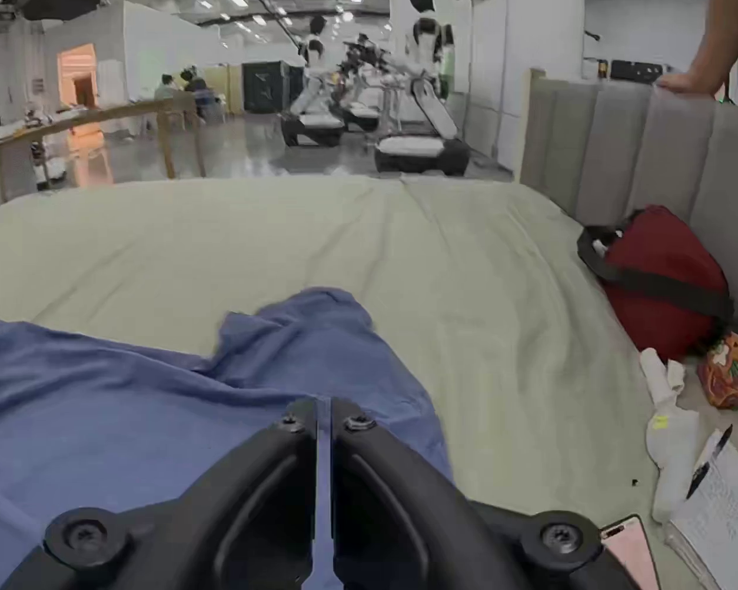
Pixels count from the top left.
the surface at column 515, row 123 distance from lens - 255.6 cm
measured distance the surface at column 464, row 104 to the surface at column 119, row 206 - 386.9 cm
nearest to cam (the surface at column 375, row 119|the surface at column 464, row 104) - the surface at column 464, row 104
the surface at column 119, row 206 depth from viewpoint - 70.0 cm
lens-to-surface at column 451, row 256 distance - 54.3 cm
direct distance the surface at column 562, row 459–the surface at column 451, row 256 - 36.3 cm
the surface at column 399, row 223 observed depth - 65.3 cm
